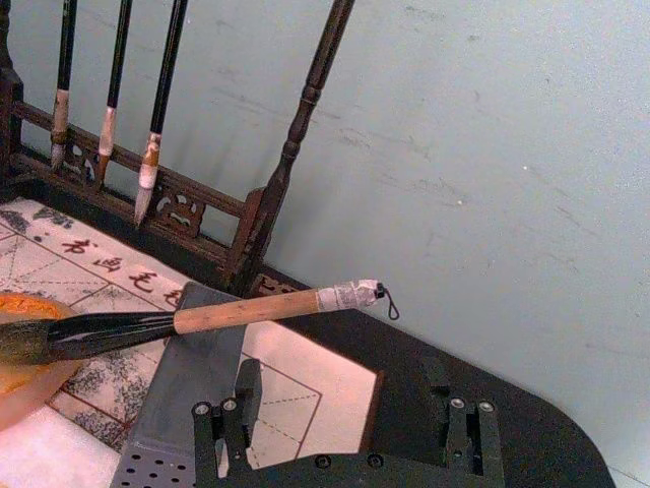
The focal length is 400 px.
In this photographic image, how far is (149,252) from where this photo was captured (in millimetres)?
396

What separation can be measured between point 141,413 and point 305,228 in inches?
11.13

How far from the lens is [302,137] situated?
0.29m

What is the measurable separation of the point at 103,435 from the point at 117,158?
0.21m

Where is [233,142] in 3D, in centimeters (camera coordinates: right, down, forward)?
(-9.6, -10.9, 43.0)

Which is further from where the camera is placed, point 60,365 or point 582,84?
point 582,84

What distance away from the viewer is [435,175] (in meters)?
0.38

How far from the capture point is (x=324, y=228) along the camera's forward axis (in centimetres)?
43.5

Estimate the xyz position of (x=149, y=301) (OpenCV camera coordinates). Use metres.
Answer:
(-0.147, 0.049, 0.340)

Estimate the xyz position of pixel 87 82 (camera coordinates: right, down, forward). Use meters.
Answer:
(-0.269, -0.185, 0.454)

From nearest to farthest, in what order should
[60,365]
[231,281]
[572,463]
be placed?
[60,365] < [231,281] < [572,463]

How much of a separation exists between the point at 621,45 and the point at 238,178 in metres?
0.36

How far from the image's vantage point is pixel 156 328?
224 millimetres

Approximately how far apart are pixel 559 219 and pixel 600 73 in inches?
4.88

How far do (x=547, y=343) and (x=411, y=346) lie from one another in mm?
140

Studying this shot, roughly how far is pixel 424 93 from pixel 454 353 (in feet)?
0.91

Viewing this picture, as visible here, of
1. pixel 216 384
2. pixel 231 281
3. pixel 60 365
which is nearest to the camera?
pixel 216 384

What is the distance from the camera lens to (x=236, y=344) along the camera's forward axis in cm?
24.6

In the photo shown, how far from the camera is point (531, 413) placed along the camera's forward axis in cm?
39.8

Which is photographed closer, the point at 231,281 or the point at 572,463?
the point at 231,281

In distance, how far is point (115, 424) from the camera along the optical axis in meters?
0.24

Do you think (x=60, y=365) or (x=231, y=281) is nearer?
(x=60, y=365)

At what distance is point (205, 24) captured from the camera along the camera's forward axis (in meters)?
0.39
